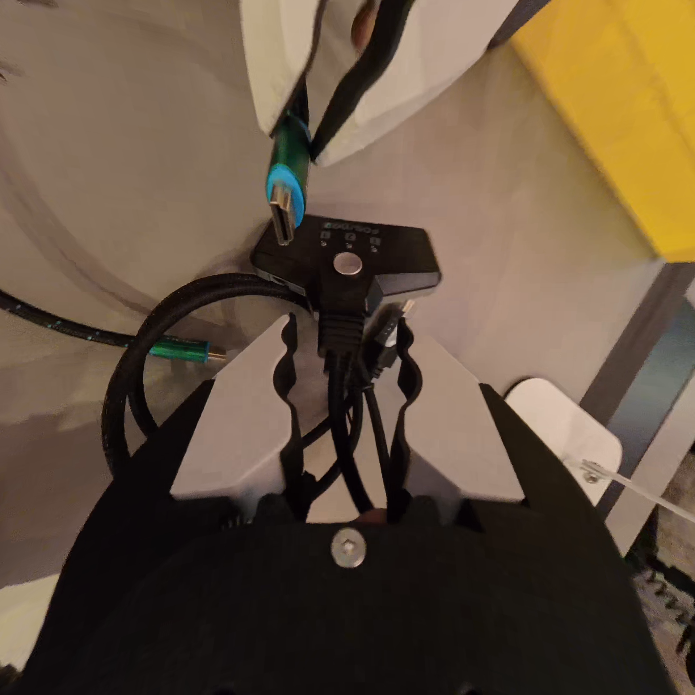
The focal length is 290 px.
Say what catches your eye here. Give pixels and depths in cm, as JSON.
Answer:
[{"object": "yellow box", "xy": [602, 131], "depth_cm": 19.9}]

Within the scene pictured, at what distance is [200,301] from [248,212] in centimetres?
6.6

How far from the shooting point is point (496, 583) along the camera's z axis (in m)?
0.046

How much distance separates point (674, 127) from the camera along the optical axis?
174 mm

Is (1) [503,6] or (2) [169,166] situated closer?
(1) [503,6]

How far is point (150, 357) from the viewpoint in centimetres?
16.8

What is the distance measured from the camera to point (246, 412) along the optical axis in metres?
0.080

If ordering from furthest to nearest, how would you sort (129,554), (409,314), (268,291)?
(409,314)
(268,291)
(129,554)

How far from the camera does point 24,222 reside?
143mm

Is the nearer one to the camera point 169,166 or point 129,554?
point 129,554

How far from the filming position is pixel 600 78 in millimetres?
171

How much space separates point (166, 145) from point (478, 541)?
0.211m

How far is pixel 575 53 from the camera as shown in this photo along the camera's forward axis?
0.166 meters

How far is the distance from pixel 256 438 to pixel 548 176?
273 mm

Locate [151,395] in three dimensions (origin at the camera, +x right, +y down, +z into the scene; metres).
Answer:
(-0.115, 0.028, 0.171)

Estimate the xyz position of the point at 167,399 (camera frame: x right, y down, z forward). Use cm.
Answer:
(-10.8, 3.1, 17.4)

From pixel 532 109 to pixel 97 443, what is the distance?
356 millimetres

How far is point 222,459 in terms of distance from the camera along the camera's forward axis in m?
0.068
